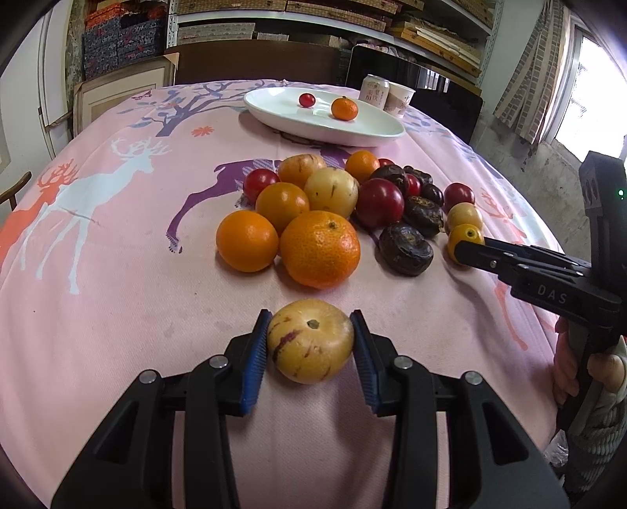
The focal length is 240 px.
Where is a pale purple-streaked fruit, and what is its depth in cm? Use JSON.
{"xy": [310, 340], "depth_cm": 9.4}
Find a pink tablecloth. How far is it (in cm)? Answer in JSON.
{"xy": [118, 298], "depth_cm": 11.5}
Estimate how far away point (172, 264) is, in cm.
14.0
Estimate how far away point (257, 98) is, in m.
0.325
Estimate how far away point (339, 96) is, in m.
0.407
